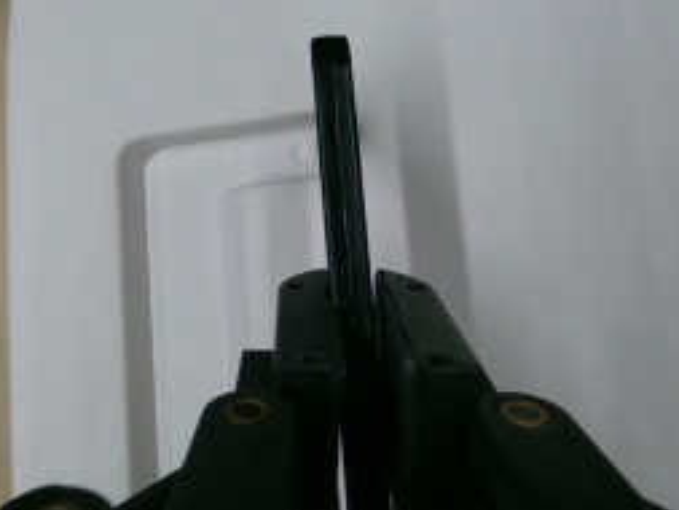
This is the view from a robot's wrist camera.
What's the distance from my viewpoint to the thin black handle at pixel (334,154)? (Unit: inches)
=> 3.8
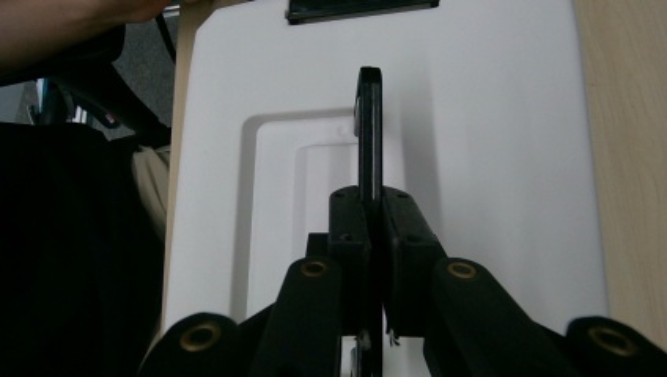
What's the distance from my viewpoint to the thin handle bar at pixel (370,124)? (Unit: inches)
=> 3.7
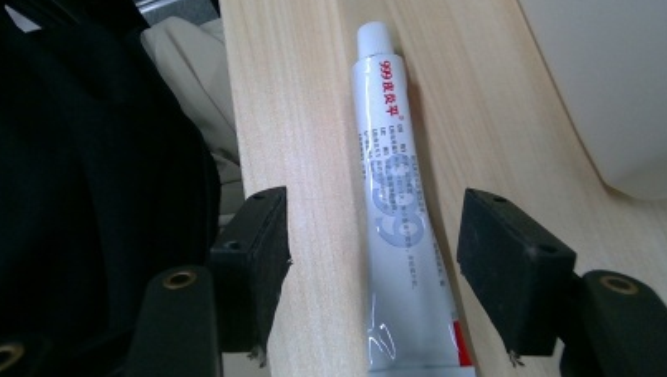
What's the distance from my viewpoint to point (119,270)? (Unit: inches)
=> 7.6
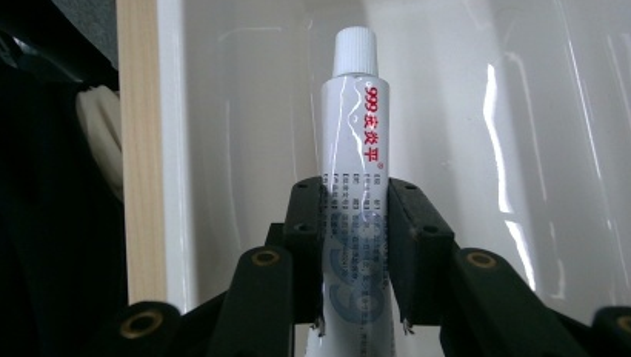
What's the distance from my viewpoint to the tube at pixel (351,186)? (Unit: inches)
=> 3.2
